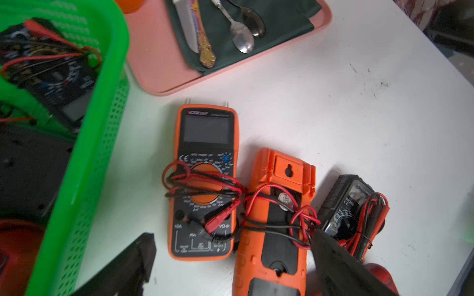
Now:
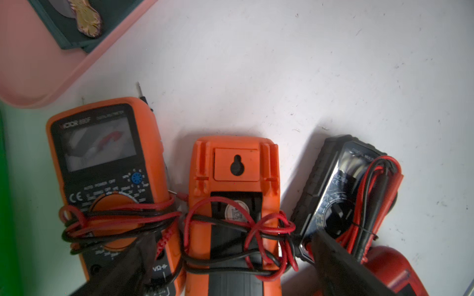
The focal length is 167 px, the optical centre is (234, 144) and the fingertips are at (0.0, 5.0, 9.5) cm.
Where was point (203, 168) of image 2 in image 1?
[269, 164]
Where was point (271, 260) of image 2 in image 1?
[306, 234]
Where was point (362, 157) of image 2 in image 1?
[364, 191]
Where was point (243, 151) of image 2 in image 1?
[293, 163]
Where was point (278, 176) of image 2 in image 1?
[313, 185]
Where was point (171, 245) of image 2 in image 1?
[235, 212]
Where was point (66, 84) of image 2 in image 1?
[181, 88]
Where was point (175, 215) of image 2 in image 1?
[241, 192]
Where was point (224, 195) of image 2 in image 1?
[280, 186]
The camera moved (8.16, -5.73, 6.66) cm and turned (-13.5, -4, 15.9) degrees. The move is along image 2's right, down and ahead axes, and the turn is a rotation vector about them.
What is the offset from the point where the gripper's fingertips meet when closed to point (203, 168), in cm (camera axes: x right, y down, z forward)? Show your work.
Match in image 1: (269, 164)
Lens distortion: small
Corrected for the turn = (269, 164) rotated by (13.5, 4, -15.9) degrees = (280, 113)
Parallax in x = 280 - 203 = 77 px
Pixels from centre = 280 - 234 = 46 px
Depth = (focal length * move right - pixels from centre * move ahead) / parallax = (167 * 8.16 - 46 * 6.66) / 77 = (1362.72 - 306.36) / 77 = 1056.36 / 77 = 13.7 cm
Right of the camera: about -2.5 cm
Down from the camera: about 1.8 cm
Offset = (right, down, depth) - fingertips = (-2.5, 1.8, 13.7) - (0.0, 5.0, 9.5) = (-2.5, -3.2, 4.2) cm
Between the fingers? no
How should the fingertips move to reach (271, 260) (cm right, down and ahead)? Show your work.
Match in image 1: (306, 234)
Lens distortion: small
Corrected for the turn = (306, 234) rotated by (13.5, 4, -15.9) degrees = (330, 168)
Parallax in y = 168 - 260 = -92 px
Pixels from centre = 168 - 144 = 24 px
Depth = (focal length * move down - pixels from centre * move ahead) / parallax = (167 * (-5.73) - 24 * 6.66) / (-92) = (-956.91 - 159.84) / (-92) = -1116.75 / (-92) = 12.1 cm
Right of the camera: about 2.7 cm
Down from the camera: about 7.9 cm
Offset = (right, down, depth) - fingertips = (2.7, 7.9, 12.1) - (0.0, 5.0, 9.5) = (2.7, 2.9, 2.6) cm
Between the fingers? no
